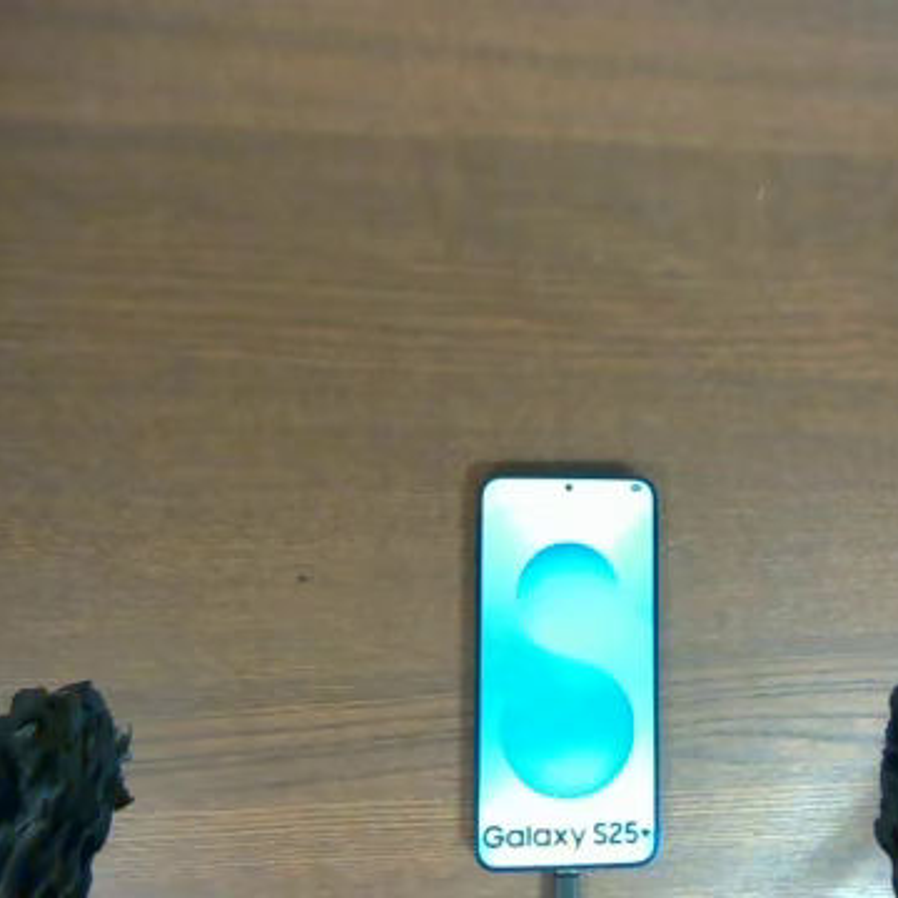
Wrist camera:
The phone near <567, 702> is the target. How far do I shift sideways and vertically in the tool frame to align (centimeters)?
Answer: right by 2.2 centimeters, down by 16.5 centimeters
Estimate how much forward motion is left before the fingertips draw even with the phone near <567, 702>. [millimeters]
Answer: 181 millimeters
